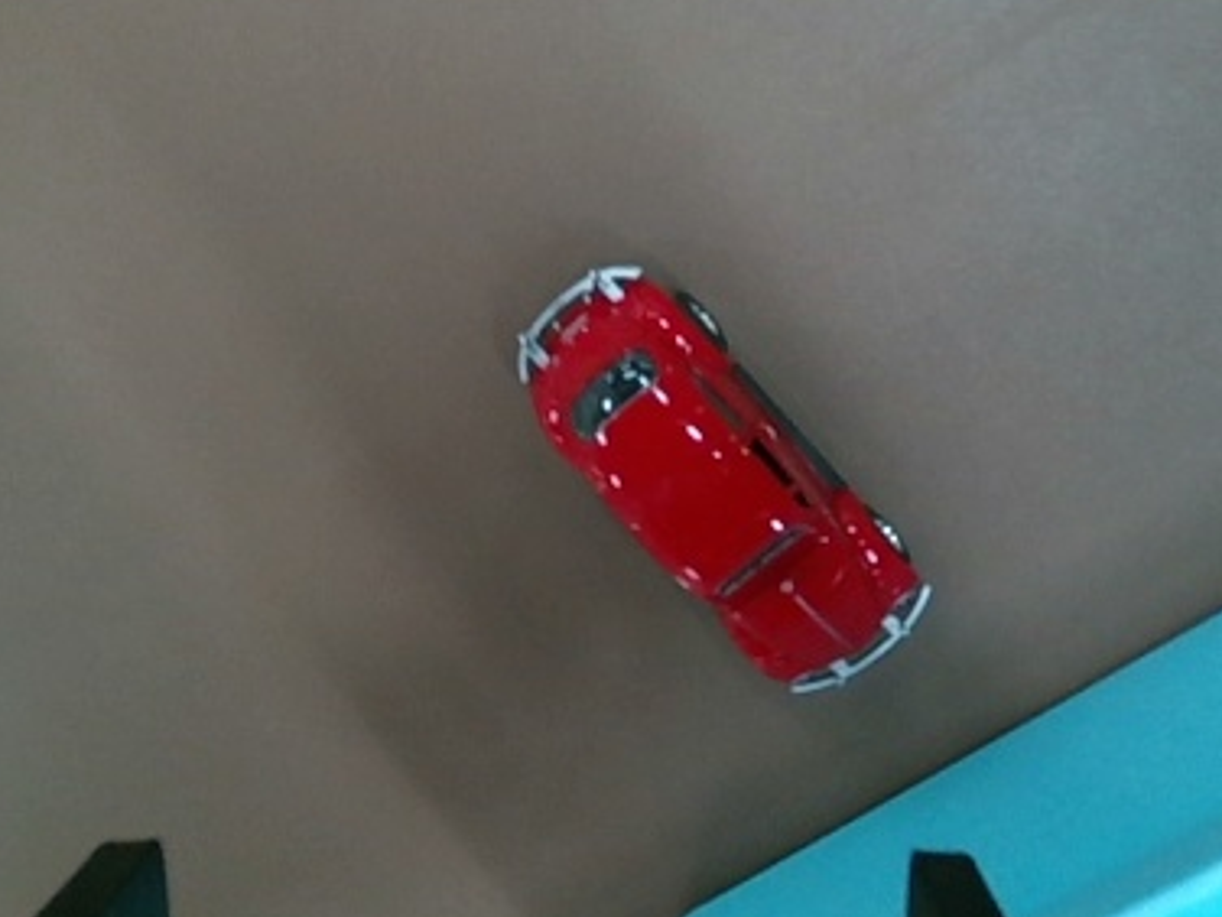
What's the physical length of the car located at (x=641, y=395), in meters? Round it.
Estimated 0.12 m.

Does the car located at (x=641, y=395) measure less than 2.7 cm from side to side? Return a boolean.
False

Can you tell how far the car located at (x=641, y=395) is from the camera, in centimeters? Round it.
Estimated at 29 cm.

